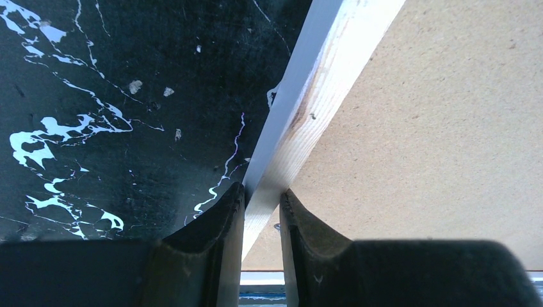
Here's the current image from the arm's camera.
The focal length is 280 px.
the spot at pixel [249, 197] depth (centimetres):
14.1
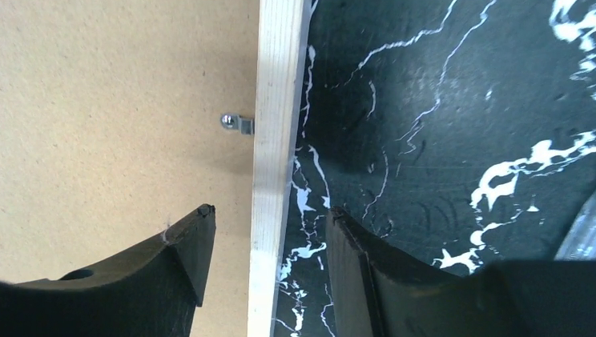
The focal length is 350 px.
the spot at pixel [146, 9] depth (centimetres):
13.4
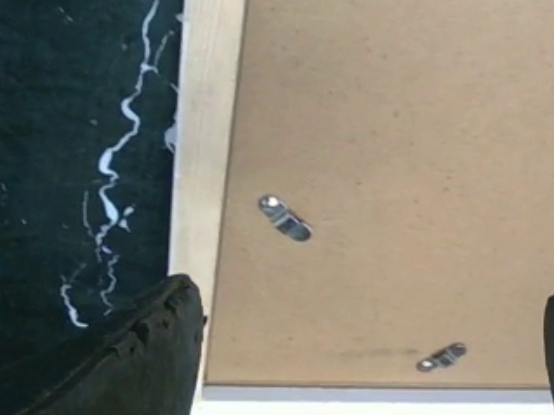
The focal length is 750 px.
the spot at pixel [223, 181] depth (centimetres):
23.7
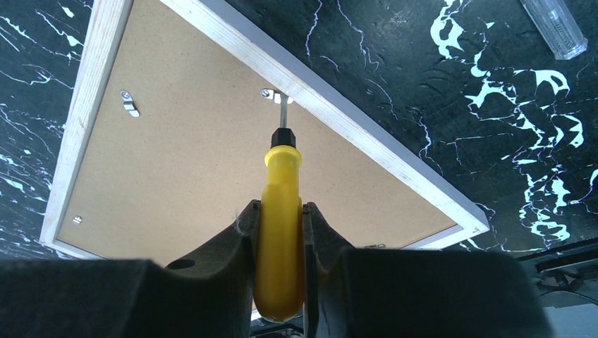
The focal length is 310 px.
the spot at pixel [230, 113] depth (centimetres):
22.8
